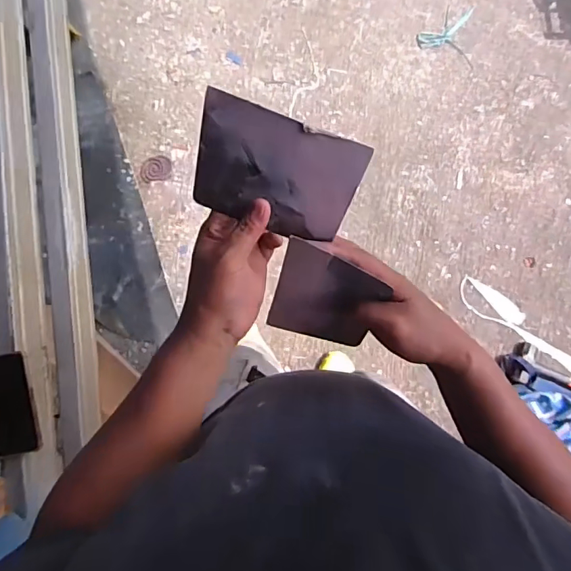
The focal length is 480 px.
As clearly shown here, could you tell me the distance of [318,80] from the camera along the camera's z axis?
1.628m

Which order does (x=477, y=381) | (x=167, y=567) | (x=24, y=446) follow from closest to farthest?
(x=167, y=567) < (x=477, y=381) < (x=24, y=446)

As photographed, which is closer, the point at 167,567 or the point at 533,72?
the point at 167,567

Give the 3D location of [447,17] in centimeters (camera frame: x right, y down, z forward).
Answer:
(57.4, -95.0, 165.2)

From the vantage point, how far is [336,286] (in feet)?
1.401

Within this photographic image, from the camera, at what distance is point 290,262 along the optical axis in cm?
42.8

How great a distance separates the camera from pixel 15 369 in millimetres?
836

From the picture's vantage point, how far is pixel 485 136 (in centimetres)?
162.3

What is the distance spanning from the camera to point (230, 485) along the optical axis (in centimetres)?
32.6

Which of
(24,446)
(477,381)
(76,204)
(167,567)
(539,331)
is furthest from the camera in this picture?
(539,331)

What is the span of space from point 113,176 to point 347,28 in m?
0.953

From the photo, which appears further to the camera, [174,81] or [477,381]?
[174,81]

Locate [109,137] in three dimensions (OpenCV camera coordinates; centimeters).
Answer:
(-59.7, -50.4, 166.6)

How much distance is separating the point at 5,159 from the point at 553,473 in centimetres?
97.1

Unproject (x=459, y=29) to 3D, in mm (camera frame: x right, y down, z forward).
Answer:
(615, -908, 1654)

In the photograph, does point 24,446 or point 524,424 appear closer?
point 524,424

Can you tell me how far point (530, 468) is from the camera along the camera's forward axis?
427 mm

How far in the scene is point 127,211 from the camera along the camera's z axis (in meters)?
1.655

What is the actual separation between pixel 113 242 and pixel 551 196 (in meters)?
1.498

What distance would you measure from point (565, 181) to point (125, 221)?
151.9cm

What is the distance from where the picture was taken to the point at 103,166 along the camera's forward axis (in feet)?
5.447

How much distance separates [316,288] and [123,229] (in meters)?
1.354

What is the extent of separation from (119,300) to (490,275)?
1.252 metres
